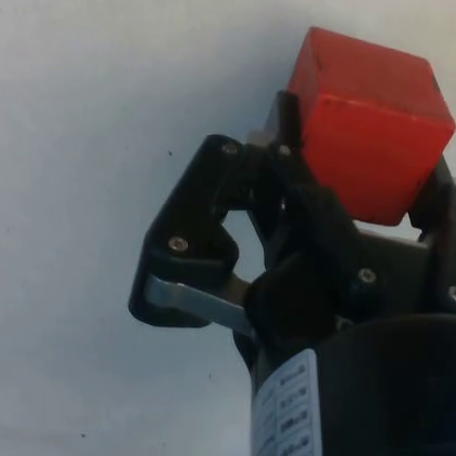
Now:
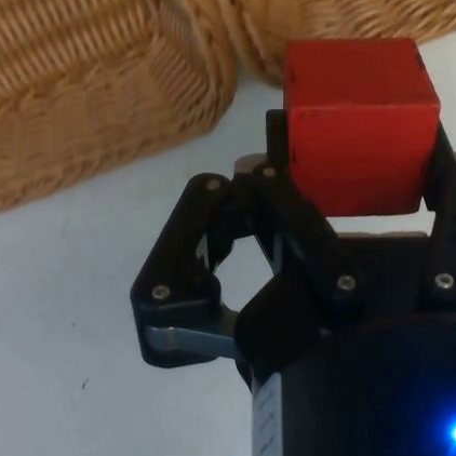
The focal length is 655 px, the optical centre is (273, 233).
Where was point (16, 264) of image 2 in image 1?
[128, 24]
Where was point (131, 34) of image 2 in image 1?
out of view
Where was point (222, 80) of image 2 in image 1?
out of view
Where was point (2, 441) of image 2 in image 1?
[14, 310]
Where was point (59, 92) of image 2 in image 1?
out of view
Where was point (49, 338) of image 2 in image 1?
[130, 167]
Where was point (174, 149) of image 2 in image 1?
out of view
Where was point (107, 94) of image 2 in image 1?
out of view
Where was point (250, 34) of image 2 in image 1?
out of view
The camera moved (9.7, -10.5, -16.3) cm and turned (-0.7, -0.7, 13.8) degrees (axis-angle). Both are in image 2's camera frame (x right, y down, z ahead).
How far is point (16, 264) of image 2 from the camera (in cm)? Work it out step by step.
Same point in image 1: (128, 24)
Lens distortion: small
With the camera's turn undone = (128, 24) rotated by (0.7, 0.7, -13.8) degrees = (89, 56)
Disparity in y = 56 - 264 = -208 px
Pixels from centre = 56 - 233 = -177 px
Depth = (focal length * move down - pixels from centre * move ahead) / disparity = (655 * (-10.5) - (-177) * (-16.3)) / (-208) = (-6877.5 - 2885.1) / (-208) = -9762.6 / (-208) = 46.9 cm
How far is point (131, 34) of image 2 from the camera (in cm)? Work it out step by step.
Same point in image 1: out of view, so can't triangulate
Estimated depth ~ 36.9 cm
